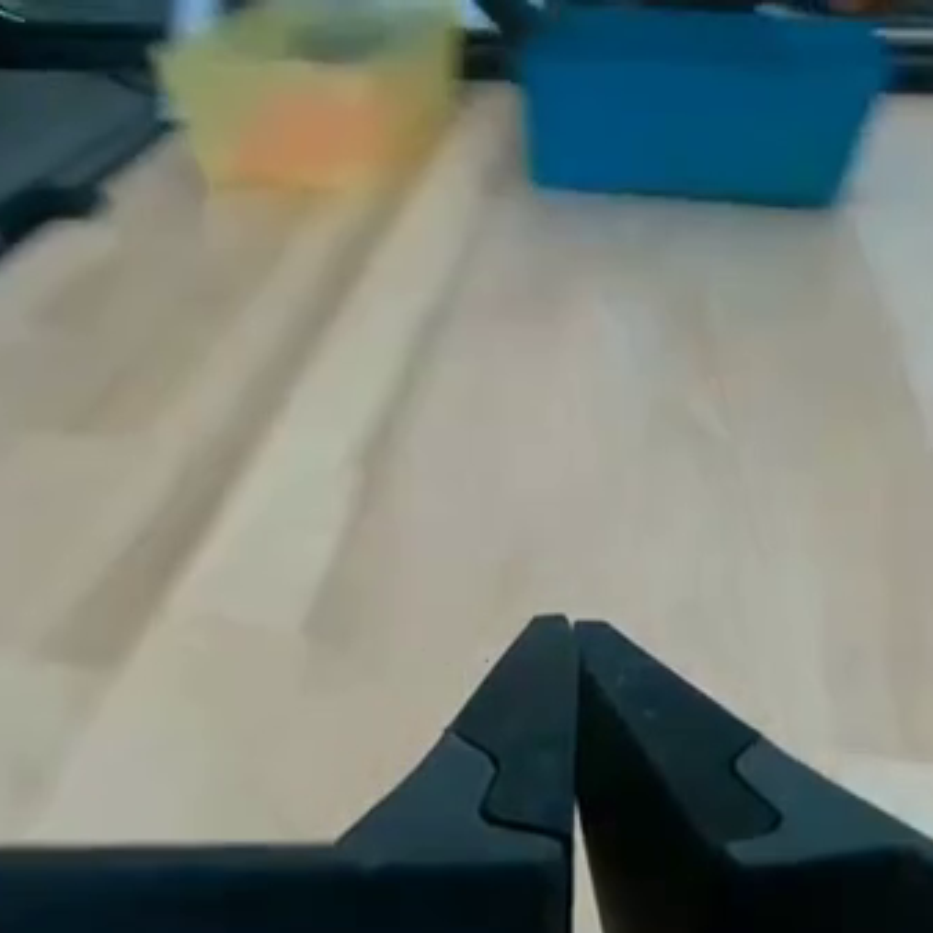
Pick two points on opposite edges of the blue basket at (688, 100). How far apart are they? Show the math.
Actual size ≈ 16.9 cm
Opposite edges: (526, 91), (865, 117)
Apparent size = sqrt((865 - 526)^2 + (117 - 91)^2) = 340 px
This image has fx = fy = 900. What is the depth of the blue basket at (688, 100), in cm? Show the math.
Depth = focal length * actual size / apparent size = 900 * 16.9 / 340 = 44.7 cm
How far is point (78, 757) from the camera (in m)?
0.22
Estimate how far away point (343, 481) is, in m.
0.30
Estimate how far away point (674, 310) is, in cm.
38.7
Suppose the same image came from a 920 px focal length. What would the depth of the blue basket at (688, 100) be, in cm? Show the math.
Depth = focal length * actual size / apparent size = 920 * 16.9 / 340 = 45.7 cm
